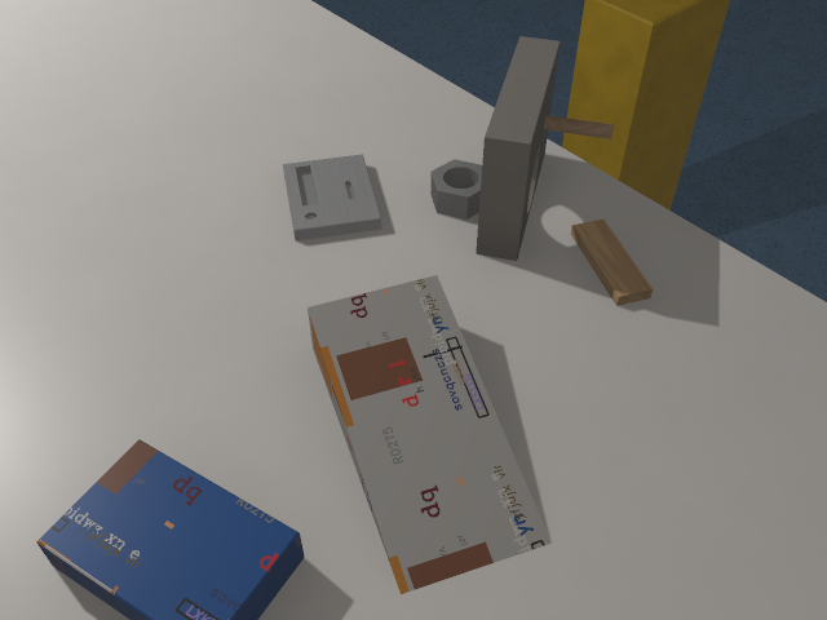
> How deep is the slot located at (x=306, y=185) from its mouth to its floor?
5 mm
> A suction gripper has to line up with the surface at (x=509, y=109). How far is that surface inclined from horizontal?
0°
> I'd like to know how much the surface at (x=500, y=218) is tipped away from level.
90°
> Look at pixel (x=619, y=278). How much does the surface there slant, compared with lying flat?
0°
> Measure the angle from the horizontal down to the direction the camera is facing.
46°
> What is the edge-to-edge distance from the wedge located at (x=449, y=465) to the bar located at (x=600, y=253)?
111 mm
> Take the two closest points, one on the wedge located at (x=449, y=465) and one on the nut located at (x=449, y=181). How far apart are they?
96 mm
